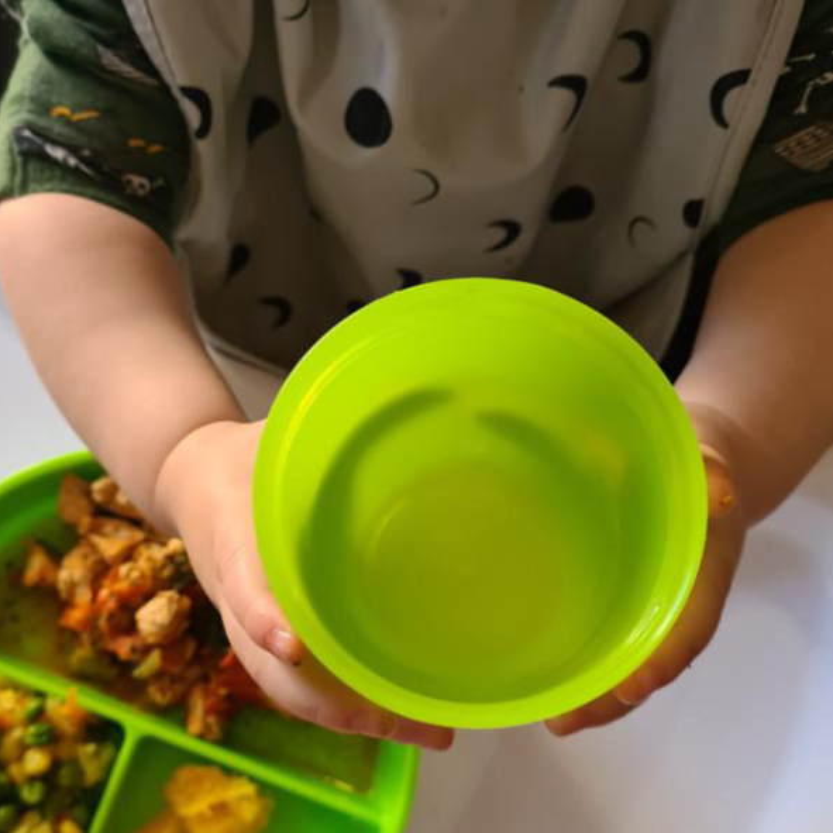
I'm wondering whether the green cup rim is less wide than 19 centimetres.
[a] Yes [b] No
a
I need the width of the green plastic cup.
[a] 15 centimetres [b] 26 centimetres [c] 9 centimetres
c
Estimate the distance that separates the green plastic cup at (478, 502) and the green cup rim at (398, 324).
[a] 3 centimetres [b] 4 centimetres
b
